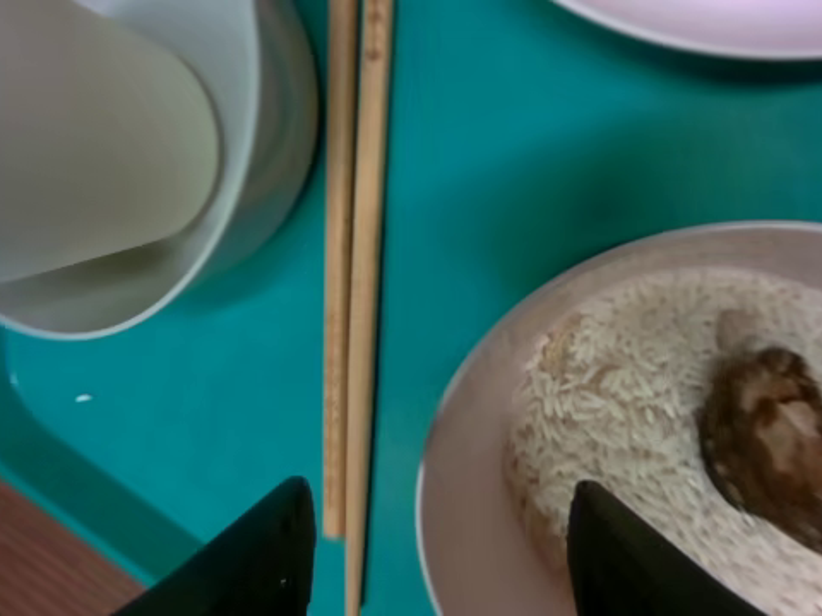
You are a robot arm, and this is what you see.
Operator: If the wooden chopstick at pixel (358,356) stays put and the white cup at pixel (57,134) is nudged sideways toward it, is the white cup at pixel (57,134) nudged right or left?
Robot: right
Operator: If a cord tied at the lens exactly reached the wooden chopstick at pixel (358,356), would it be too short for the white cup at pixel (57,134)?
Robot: no
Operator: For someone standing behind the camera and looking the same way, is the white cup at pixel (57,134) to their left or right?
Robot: left
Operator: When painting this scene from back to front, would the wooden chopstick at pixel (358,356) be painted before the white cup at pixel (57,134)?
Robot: yes
